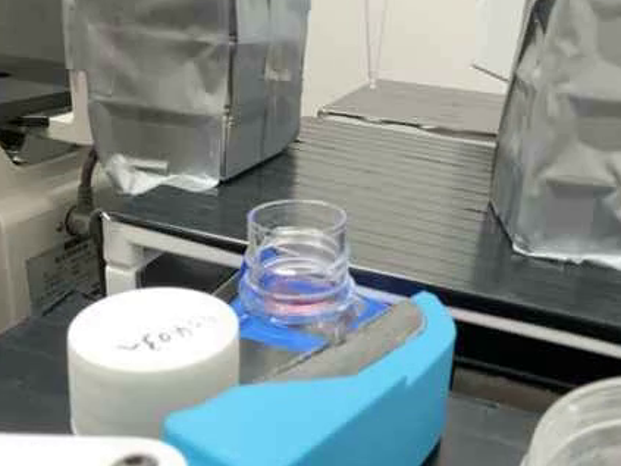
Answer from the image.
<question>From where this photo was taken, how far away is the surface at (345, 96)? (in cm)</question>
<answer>62.8 cm or so.</answer>
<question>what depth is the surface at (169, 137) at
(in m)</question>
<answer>0.346 m or so.</answer>
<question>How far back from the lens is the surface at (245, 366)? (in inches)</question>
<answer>That's 7.7 in.</answer>
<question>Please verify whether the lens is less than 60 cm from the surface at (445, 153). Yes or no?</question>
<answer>Yes</answer>
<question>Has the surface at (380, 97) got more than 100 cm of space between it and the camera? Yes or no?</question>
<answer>No</answer>
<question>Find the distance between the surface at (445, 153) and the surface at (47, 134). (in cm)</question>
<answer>Roughly 25.9 cm.</answer>
